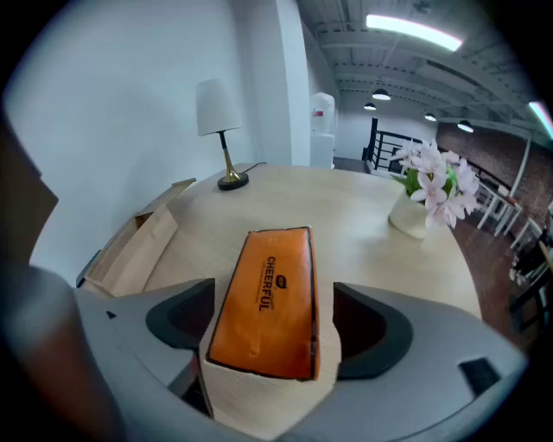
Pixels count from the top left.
Check: the surface at (163, 228) nearer than 0.1 m to camera?
no

Range to the surface at (359, 127), in m?
approx. 3.322 m

Depth ordering question: the surface at (267, 129) in front of the surface at (368, 136) relative to the camera?
yes

